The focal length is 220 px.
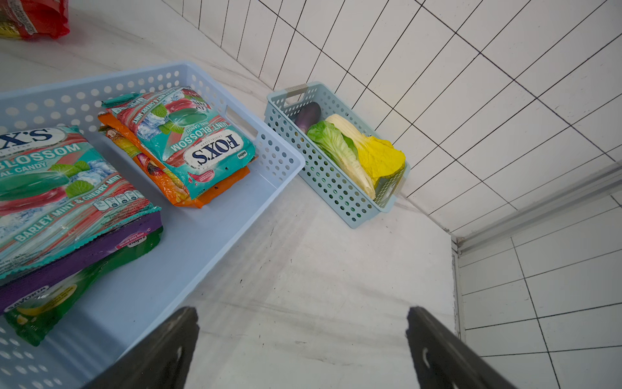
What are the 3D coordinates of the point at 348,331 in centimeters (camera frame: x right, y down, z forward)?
(6.7, 18.6, 31.8)

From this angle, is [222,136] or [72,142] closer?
[72,142]

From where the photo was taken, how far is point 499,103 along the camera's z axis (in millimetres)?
420

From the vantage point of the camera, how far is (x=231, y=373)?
0.235 meters

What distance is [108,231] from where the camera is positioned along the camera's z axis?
0.206 metres

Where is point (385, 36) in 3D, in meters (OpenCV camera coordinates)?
(0.173, -0.305, 0.448)

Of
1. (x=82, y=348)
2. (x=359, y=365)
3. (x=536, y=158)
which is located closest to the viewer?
(x=82, y=348)

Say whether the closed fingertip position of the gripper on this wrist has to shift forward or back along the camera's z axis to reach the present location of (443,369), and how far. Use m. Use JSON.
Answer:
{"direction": "back", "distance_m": 0.020}

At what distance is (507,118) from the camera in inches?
16.80

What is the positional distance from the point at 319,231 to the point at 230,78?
406mm

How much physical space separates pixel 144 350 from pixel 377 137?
1.740 ft

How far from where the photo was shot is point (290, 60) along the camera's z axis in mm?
563

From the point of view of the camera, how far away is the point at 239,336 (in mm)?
257

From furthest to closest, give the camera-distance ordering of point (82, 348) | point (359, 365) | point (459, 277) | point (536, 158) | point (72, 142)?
point (459, 277) → point (536, 158) → point (359, 365) → point (72, 142) → point (82, 348)

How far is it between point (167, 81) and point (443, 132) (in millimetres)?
554

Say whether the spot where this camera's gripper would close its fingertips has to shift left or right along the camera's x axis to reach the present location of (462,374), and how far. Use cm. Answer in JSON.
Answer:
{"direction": "right", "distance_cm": 4.7}

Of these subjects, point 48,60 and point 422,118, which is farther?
point 422,118

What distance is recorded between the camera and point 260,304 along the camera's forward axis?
0.286 metres

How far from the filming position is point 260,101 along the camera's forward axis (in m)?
0.531

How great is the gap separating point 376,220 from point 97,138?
0.502m

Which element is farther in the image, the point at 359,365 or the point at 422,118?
the point at 422,118

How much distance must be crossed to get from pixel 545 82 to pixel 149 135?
2.081ft

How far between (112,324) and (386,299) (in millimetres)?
376

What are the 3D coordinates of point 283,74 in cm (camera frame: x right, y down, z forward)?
(-5.2, -30.4, 59.1)

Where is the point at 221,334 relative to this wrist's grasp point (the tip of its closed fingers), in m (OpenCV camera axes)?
(-0.094, 0.099, 0.155)

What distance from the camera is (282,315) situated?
290mm

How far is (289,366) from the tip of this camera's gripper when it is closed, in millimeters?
220
